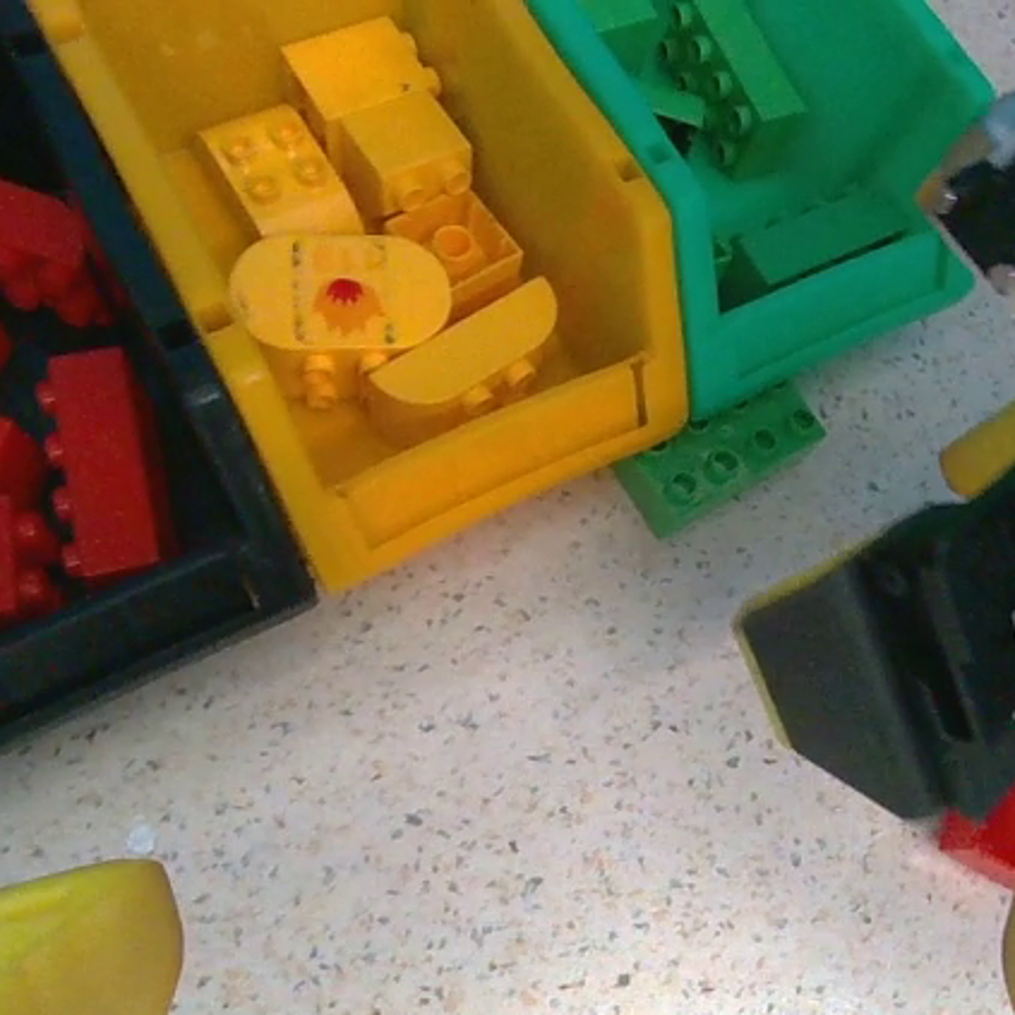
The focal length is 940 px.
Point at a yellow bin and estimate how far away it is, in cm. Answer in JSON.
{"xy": [161, 70], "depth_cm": 27.0}
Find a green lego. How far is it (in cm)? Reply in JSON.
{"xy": [733, 449], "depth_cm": 29.3}
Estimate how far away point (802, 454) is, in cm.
30.7
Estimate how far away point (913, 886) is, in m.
0.286
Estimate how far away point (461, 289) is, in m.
0.289
